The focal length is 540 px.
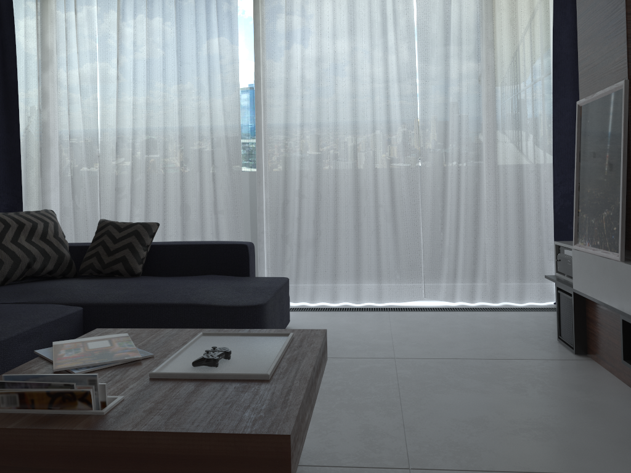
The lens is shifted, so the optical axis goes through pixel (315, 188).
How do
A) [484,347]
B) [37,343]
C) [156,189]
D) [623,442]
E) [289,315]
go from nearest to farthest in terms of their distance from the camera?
[623,442] → [37,343] → [484,347] → [289,315] → [156,189]

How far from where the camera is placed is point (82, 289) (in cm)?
277

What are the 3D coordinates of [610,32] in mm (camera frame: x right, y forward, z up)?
(1218, 2249, 641)

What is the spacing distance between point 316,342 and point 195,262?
1898mm

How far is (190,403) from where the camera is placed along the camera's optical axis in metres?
1.17

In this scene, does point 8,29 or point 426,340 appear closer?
point 426,340

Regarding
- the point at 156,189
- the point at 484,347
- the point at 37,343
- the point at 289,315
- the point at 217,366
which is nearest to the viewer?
the point at 217,366

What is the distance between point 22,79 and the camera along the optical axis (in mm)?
4251

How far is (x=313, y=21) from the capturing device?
3.97 metres

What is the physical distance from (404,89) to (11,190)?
120 inches

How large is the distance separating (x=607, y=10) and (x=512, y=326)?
1.79 m

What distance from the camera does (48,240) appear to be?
328 cm

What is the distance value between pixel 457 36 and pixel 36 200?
340 cm

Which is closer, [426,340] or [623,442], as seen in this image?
[623,442]

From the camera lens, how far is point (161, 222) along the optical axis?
13.4ft

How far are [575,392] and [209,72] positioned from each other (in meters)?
3.09

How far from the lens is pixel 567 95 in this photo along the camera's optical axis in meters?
3.74

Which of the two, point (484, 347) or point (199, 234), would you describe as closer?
point (484, 347)

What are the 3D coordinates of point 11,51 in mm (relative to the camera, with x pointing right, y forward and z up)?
(-2326, 4164, 1045)

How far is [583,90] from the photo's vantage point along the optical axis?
2.55 metres

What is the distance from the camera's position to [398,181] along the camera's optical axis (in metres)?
3.88

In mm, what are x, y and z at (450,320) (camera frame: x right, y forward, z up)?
(831, 3346, -816)

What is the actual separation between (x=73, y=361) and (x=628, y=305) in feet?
6.24
